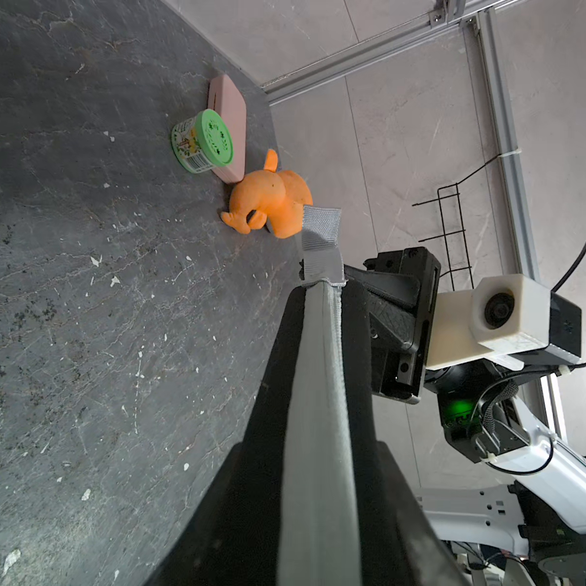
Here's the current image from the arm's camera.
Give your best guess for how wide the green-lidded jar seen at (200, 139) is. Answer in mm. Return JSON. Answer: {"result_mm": 80}
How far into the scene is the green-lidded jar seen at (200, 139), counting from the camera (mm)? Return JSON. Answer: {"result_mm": 411}
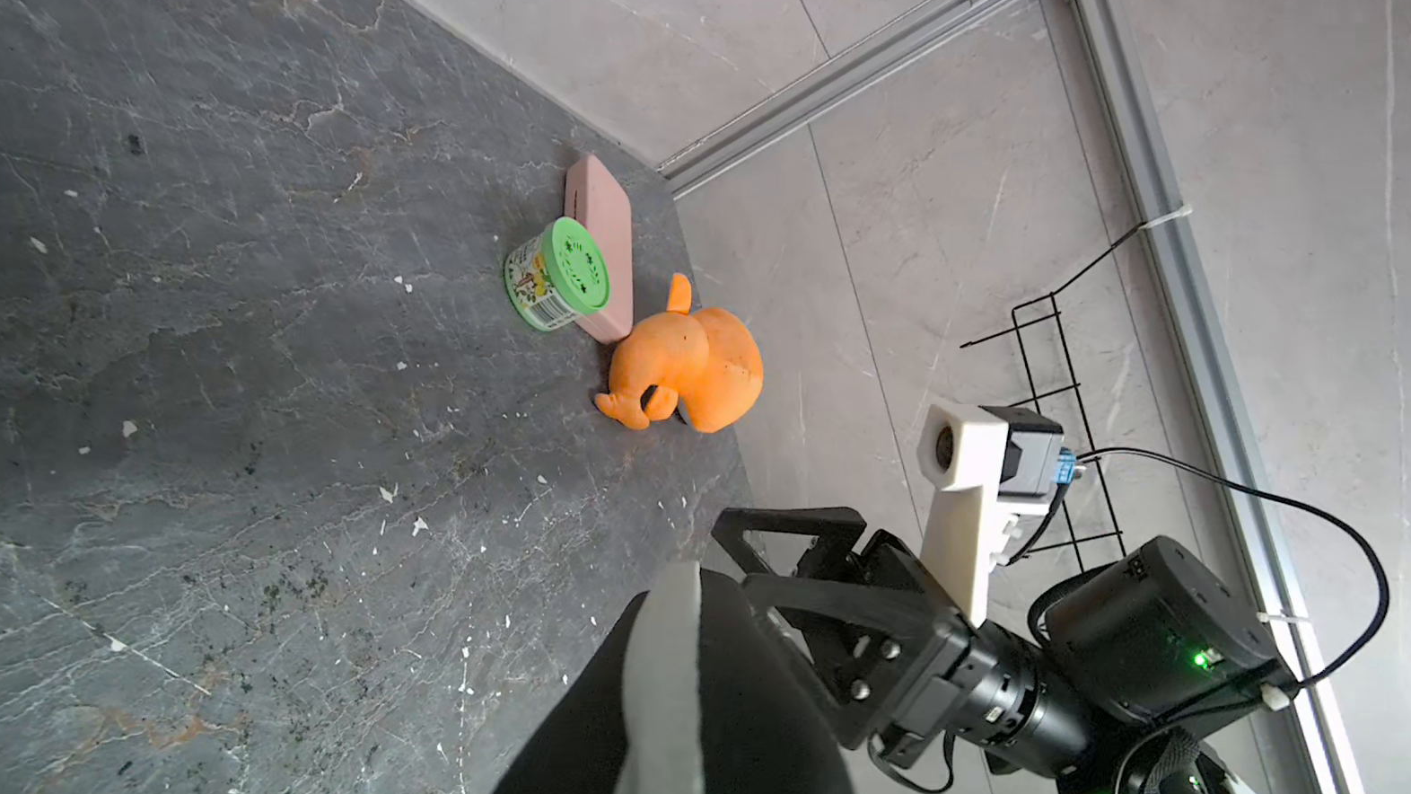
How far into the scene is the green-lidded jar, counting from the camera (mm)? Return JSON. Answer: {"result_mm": 432}
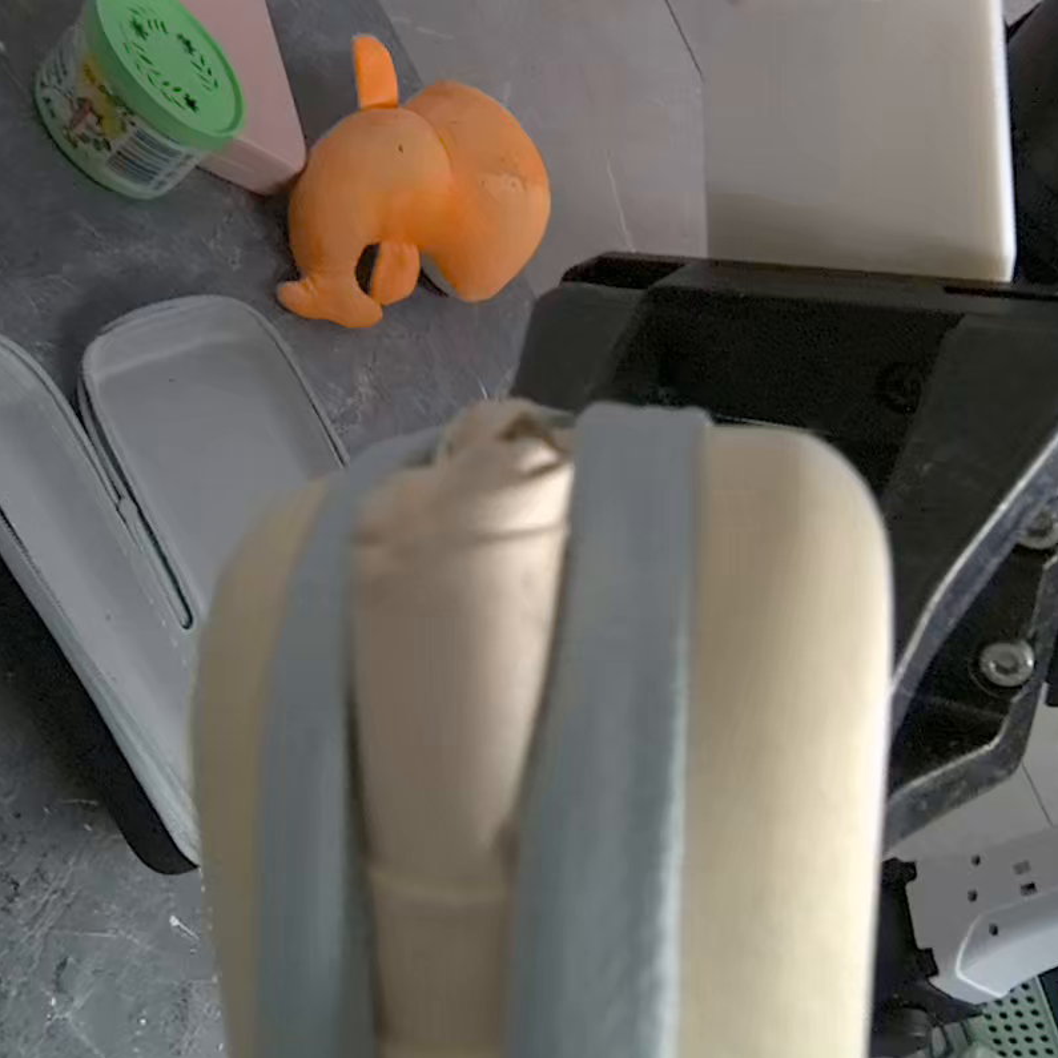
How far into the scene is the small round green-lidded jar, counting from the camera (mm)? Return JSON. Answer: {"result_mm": 351}
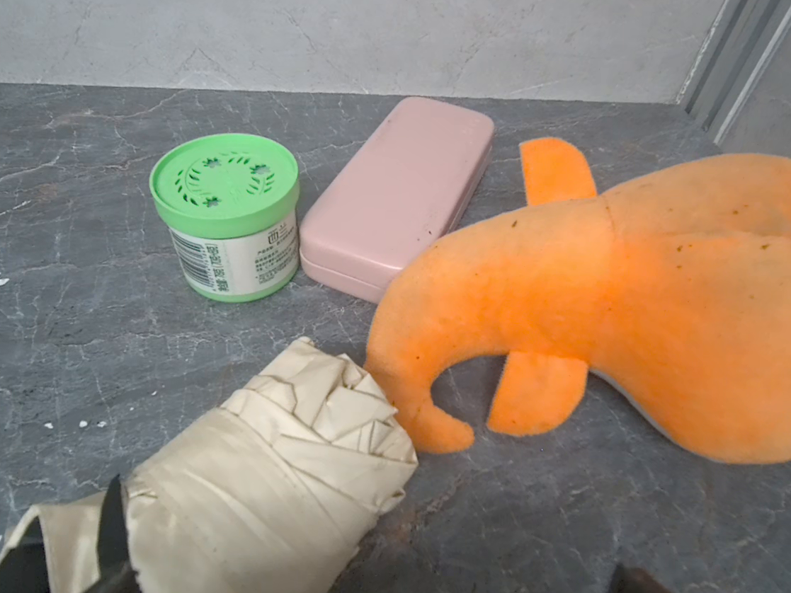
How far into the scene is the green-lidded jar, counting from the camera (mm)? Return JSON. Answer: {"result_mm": 217}
